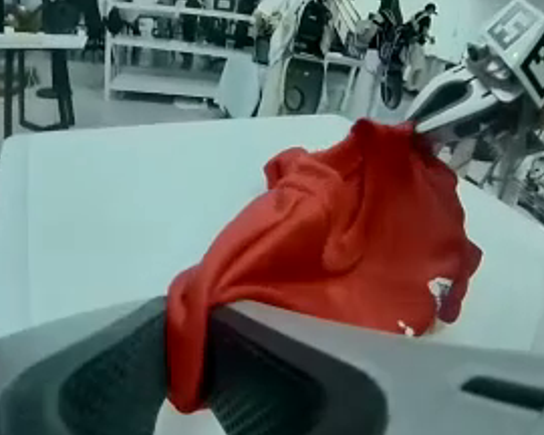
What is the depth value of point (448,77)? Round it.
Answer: 33 centimeters.
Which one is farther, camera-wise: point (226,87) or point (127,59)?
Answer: I think point (127,59).
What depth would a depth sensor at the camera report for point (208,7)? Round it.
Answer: About 256 centimeters.
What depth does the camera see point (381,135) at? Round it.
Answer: About 32 centimeters from the camera.
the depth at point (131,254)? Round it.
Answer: Estimated at 27 centimeters.
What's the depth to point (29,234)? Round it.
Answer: Roughly 24 centimeters from the viewpoint.
